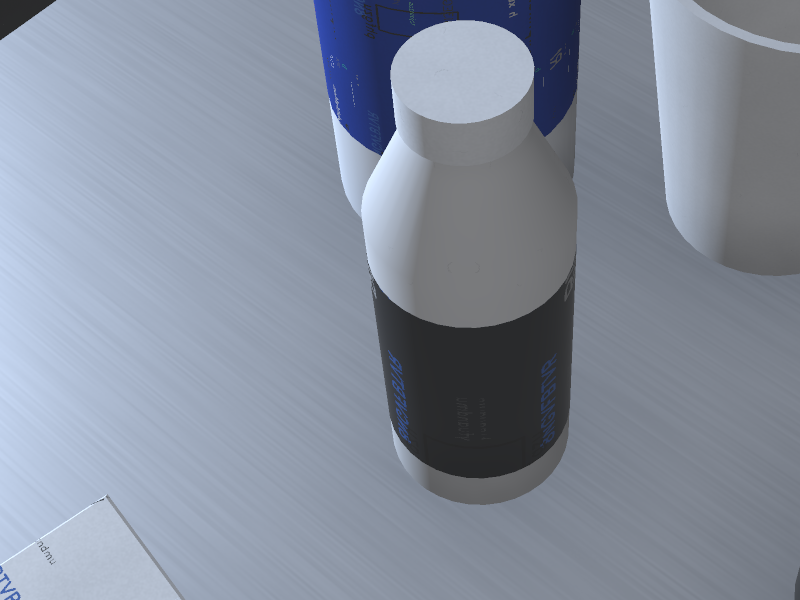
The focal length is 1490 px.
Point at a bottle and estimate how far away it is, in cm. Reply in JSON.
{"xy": [472, 268], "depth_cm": 32.7}
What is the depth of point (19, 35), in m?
0.535
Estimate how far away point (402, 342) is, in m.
0.359
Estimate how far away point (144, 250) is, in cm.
47.2
